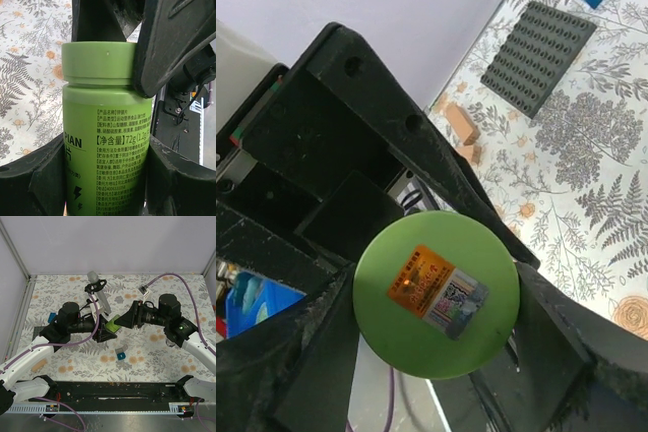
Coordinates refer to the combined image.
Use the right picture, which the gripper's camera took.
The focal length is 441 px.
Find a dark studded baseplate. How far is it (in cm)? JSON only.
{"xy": [538, 59], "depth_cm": 55.4}
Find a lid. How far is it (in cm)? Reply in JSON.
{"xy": [435, 293], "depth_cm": 12.5}
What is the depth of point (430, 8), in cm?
71.0
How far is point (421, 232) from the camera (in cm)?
12.6
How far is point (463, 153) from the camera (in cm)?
61.5
